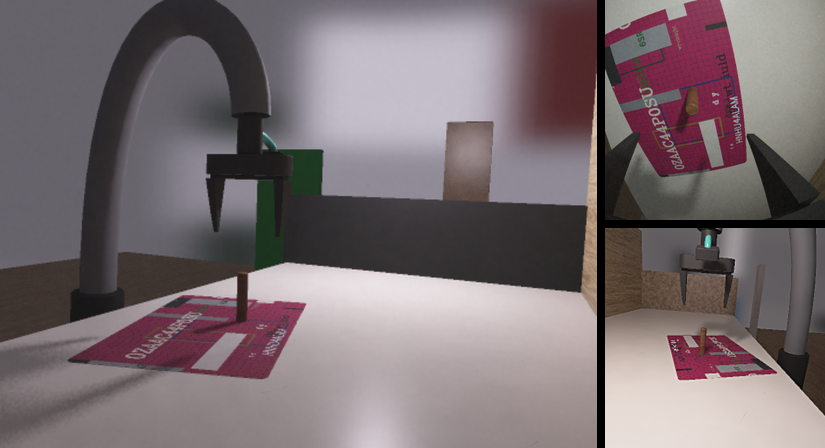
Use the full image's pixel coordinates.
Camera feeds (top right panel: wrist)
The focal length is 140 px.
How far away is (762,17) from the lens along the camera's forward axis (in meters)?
0.213

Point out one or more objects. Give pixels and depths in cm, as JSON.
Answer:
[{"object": "cylinder", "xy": [692, 101], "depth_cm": 19.0}]

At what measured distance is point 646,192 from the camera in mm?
402

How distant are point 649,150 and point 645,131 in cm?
5.8

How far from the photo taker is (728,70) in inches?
9.82

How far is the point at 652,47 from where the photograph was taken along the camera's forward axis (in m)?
0.211

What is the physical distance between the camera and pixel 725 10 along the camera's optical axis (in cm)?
20.0

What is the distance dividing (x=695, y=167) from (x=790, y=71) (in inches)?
12.63

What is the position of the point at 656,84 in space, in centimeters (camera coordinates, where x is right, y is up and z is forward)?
(-10.6, 4.5, 24.2)

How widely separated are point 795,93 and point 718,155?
231mm

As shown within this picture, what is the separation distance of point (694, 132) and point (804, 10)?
0.360 meters

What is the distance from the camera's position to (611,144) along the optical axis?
11.52 inches

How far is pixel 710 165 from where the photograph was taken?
1.162 ft

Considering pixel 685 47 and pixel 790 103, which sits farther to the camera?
pixel 790 103

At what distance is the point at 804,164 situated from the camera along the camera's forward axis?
439mm

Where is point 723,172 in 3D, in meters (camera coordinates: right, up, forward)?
(0.029, -0.174, 0.376)
